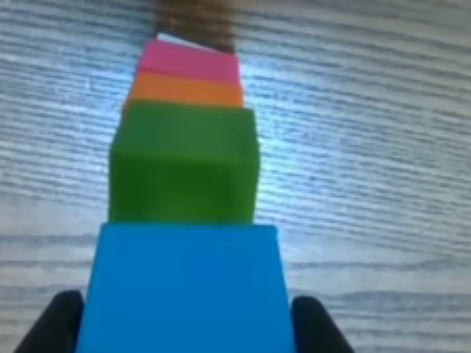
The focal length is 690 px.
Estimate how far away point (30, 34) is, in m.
0.216
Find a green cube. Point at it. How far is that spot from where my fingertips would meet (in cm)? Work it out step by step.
Where the fingertips would meet: at (183, 334), depth ≈ 9.9 cm
Green cube: at (188, 146), depth ≈ 13.0 cm
Forward = object depth - fingertip depth = 13.0 - 9.9 = 3.1 cm
Right of the fingertips ≈ 0.1 cm
Down from the fingertips ≈ -2.6 cm
Straight-line distance = sqrt(forward^2 + right^2 + down^2) = sqrt(3.1^2 + 0.1^2 + (-2.6)^2) = 4.0 cm
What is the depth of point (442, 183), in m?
0.226
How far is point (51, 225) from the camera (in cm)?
23.8
